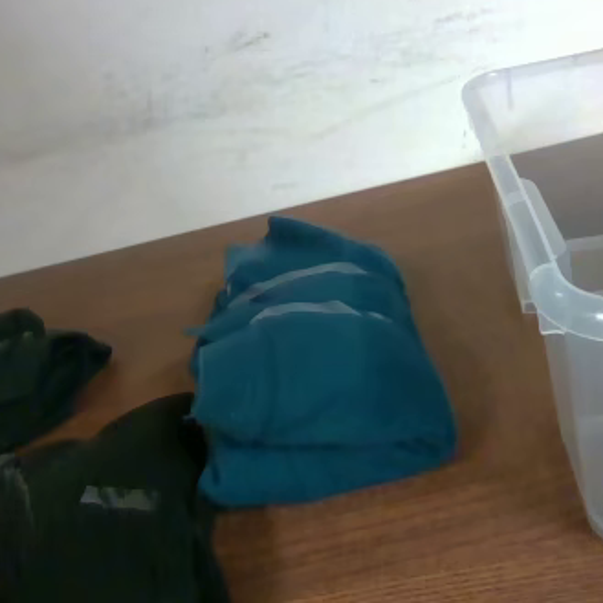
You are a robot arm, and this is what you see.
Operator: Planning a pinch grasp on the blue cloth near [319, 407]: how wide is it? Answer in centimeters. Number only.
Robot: 11.5
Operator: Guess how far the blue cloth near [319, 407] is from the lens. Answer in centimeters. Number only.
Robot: 27.6
